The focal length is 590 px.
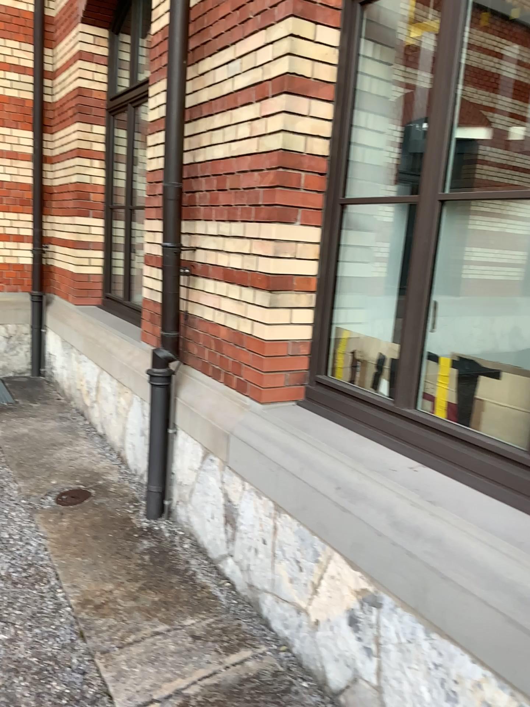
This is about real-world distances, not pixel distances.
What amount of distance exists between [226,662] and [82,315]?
3283mm

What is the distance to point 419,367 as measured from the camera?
216 centimetres

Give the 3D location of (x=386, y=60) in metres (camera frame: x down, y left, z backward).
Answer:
(-1.25, -0.54, -2.58)

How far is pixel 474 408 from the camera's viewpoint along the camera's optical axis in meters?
1.96

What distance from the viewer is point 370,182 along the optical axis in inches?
106

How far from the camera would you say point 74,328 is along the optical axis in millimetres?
4836

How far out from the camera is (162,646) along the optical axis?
2217 mm

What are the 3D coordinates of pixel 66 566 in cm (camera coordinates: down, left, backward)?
(101, 91, -269)

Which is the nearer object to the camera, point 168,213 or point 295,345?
point 295,345

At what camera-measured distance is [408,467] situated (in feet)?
6.49

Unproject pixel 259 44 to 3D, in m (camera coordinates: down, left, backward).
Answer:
(-1.29, 0.02, -2.51)

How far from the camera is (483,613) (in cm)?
147

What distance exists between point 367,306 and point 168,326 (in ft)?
3.34

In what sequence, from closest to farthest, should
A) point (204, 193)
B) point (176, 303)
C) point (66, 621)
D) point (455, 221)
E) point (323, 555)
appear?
point (323, 555) < point (66, 621) < point (455, 221) < point (204, 193) < point (176, 303)

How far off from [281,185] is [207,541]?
1.69 metres

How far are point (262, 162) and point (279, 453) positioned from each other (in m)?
1.24

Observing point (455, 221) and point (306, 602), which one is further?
point (455, 221)

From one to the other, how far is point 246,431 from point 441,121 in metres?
1.45

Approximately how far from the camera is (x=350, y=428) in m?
2.34

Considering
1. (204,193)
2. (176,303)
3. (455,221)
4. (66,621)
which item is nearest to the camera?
(66,621)

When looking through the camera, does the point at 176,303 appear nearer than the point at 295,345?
No

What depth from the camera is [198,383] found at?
9.89 ft

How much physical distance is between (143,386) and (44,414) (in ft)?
4.95
